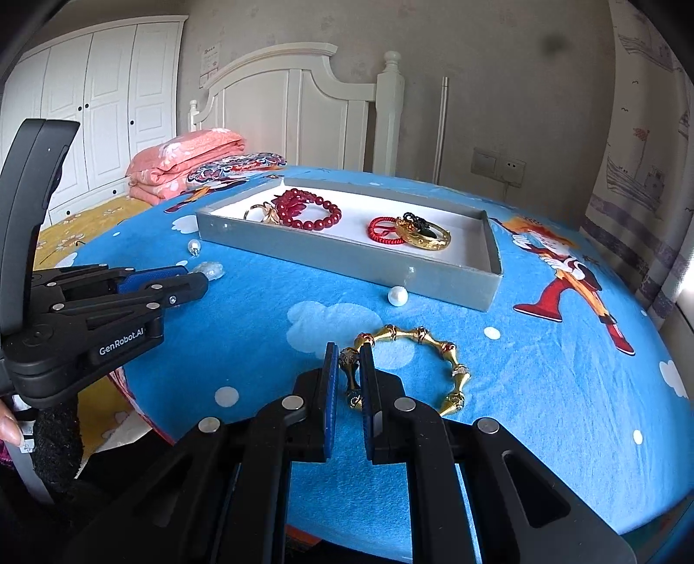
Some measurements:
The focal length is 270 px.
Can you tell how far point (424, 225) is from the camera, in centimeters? 27.2 cm.
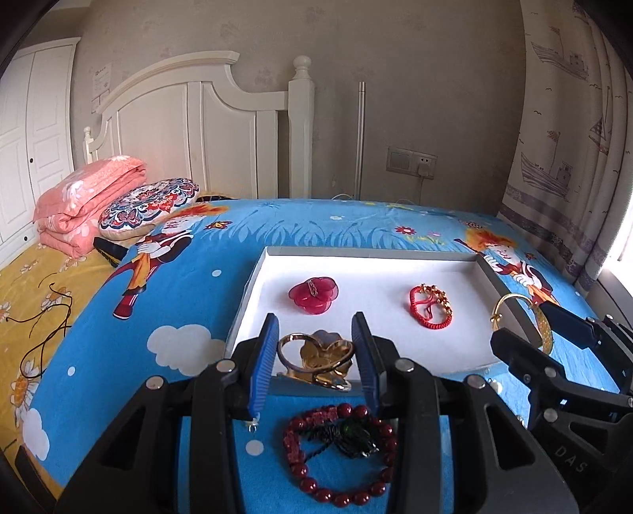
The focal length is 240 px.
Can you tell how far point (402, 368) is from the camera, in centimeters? 7.3 cm.
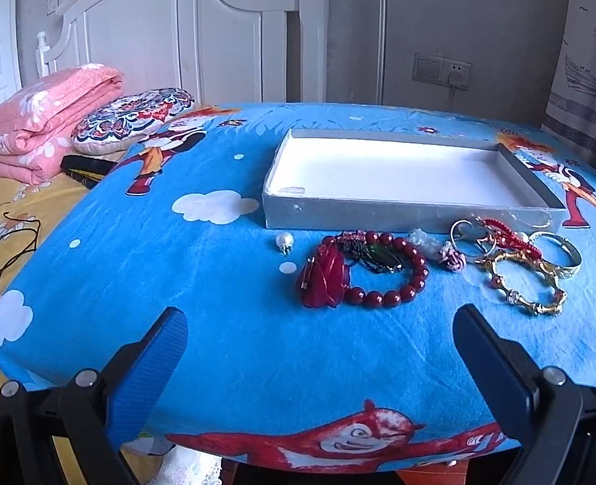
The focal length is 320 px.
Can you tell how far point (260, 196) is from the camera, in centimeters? 32.0 cm.
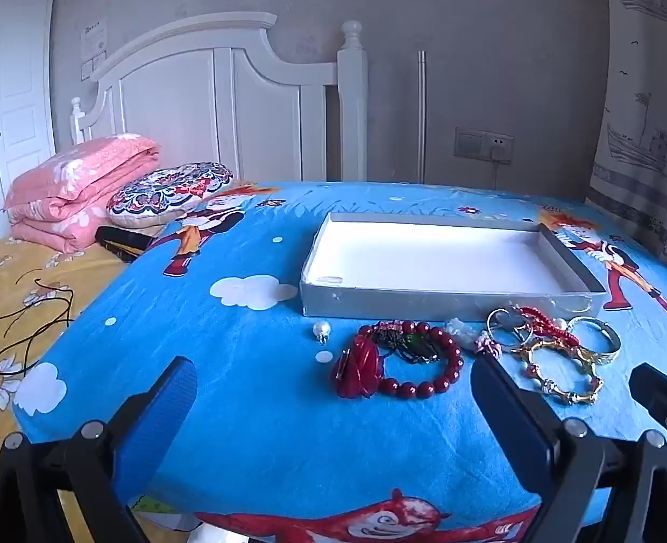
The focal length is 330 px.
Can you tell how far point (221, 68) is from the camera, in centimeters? 92.1 cm.
